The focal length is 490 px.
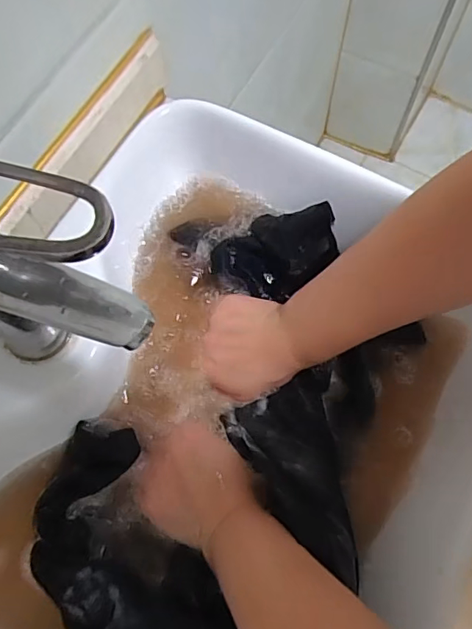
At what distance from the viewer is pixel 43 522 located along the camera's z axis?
356 mm

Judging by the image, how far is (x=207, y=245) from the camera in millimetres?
433

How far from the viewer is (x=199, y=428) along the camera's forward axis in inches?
14.74

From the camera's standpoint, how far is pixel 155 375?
0.39 m

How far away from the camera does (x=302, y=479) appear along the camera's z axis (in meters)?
0.34

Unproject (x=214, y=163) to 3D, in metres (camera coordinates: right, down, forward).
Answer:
(-0.017, -0.130, 0.450)

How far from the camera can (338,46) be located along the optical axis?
131.1cm

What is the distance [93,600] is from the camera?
319mm

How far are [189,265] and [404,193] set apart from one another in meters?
0.19

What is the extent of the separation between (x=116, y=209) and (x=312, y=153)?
0.18 meters

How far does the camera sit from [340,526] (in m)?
0.32

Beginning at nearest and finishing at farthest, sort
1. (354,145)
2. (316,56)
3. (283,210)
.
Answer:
(283,210)
(316,56)
(354,145)

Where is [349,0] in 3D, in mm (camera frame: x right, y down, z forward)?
(263, -710, 1193)

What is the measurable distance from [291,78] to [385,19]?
0.26 meters

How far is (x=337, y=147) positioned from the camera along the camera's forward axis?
156.0 cm

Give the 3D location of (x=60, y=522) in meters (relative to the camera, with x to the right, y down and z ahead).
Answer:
(-0.130, 0.155, 0.353)

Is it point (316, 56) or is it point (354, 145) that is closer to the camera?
point (316, 56)

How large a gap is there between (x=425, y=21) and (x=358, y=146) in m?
0.38

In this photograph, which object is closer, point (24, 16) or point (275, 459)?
point (275, 459)

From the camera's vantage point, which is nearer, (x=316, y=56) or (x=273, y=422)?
(x=273, y=422)

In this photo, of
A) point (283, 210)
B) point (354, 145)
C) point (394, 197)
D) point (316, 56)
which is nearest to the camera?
point (394, 197)

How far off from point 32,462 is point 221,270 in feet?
0.71

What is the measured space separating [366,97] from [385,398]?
1262 mm
